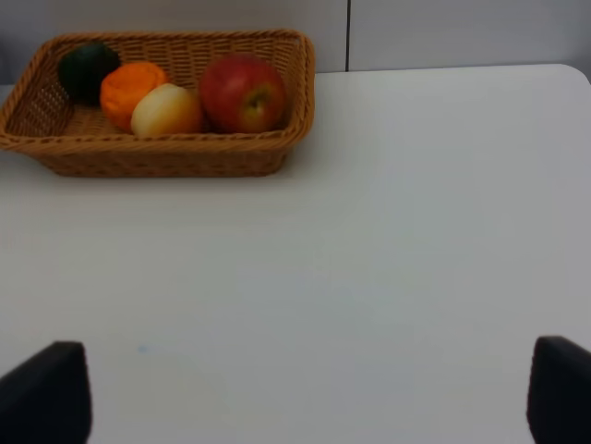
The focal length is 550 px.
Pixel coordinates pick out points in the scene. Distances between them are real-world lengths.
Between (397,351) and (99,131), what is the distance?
38.7 cm

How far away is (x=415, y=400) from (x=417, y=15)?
436 mm

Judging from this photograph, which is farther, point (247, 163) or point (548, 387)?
point (247, 163)

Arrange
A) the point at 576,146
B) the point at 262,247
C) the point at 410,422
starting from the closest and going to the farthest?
the point at 410,422, the point at 262,247, the point at 576,146

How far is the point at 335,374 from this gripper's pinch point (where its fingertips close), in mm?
302

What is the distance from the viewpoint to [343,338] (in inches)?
16.97

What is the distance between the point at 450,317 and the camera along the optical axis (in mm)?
441

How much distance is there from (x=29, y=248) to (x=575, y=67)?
65.0cm

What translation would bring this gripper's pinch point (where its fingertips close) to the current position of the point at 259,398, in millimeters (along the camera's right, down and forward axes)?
(-29, 92, 280)

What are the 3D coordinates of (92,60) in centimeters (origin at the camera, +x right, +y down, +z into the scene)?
(-21.3, -17.4, 59.3)

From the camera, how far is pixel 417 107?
632 mm

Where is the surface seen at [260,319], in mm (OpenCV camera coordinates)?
(-27, 75, 445)

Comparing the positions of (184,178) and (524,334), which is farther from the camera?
(184,178)

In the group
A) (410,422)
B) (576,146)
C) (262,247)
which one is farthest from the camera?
(576,146)

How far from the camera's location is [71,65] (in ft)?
1.949

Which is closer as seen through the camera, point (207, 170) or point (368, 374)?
point (368, 374)

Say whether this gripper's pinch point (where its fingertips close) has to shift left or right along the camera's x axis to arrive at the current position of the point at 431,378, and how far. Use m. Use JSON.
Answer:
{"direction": "right", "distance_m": 0.095}

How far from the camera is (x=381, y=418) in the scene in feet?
1.270

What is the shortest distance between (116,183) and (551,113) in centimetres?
47.1

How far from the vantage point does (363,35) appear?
0.650 m

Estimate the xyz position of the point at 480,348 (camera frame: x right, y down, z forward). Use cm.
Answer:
(14.0, 9.2, 42.1)

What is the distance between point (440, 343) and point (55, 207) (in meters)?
0.377

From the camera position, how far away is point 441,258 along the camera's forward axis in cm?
48.2

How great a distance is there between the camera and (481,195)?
0.532 m

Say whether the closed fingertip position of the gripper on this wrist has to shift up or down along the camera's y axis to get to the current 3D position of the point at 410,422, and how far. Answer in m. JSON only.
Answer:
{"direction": "down", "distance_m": 0.104}

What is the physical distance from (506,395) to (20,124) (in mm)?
482

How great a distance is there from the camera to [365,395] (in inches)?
15.69
